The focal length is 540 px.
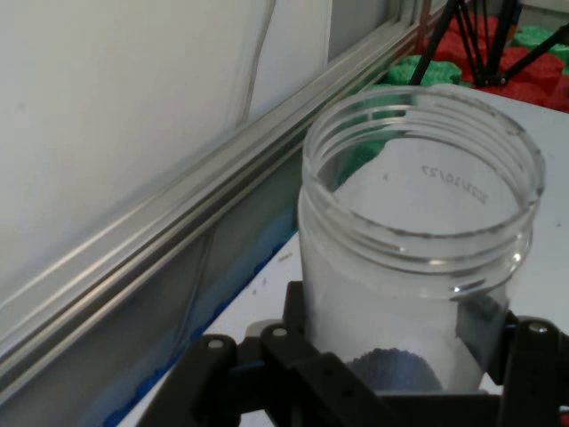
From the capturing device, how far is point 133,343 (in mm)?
756

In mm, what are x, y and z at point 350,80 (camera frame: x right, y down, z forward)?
(109, -221, 896)

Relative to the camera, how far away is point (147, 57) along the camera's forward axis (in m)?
0.58

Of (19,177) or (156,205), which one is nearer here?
(19,177)

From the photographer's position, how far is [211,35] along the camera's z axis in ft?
2.17

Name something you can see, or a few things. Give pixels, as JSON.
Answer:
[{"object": "jar", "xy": [418, 240]}]

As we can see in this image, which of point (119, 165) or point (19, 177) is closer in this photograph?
point (19, 177)

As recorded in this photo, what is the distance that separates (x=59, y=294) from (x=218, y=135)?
324 mm

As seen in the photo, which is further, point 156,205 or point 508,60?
point 508,60

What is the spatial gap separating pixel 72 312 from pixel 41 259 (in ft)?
0.26

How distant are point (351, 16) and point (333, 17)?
0.218 feet

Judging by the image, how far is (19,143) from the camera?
0.49 metres

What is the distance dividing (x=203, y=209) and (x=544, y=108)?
515 mm

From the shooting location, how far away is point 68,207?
562 mm

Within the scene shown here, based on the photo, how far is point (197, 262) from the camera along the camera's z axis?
0.81 metres

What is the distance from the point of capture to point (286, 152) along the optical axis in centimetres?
76.6

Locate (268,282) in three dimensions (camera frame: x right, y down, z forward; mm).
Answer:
(-15, 64, 501)

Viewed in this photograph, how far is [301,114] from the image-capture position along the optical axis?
2.558 ft
